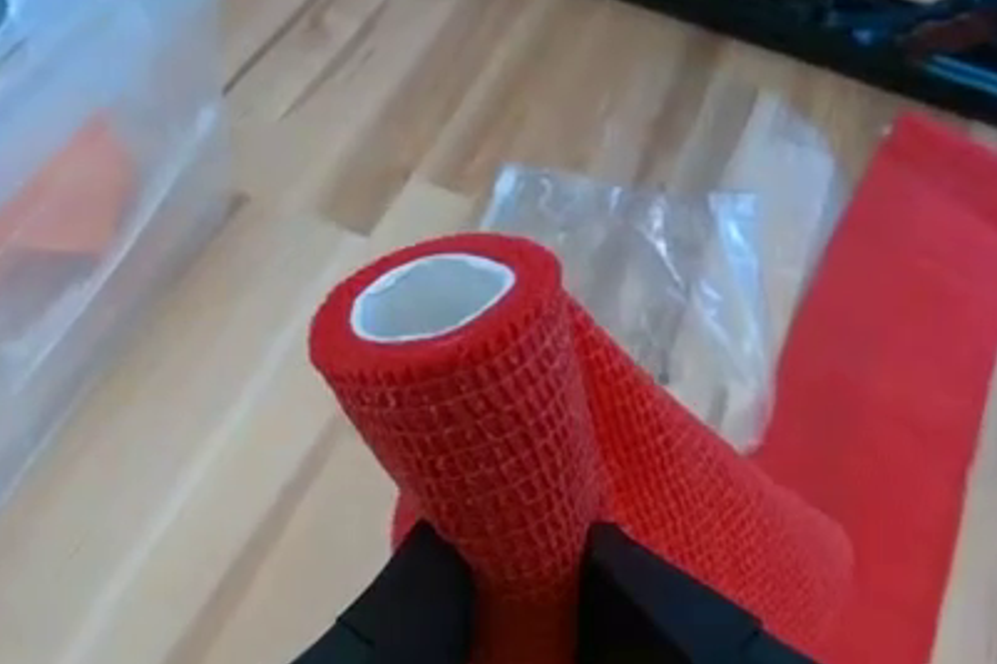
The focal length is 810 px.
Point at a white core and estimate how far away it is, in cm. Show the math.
Pixel: (436, 302)
Edge pixels: (351, 323), (511, 269)
Size in the image = √((511 - 351)² + (323 - 269)²) = 169 px
True size ≈ 2.0 cm
Distance from the camera = focal length × true size / size in the image = 810 × 2.0 / 169 = 9.6 cm
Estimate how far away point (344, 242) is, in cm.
43.4
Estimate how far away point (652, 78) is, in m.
0.519
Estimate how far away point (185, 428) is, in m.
0.375
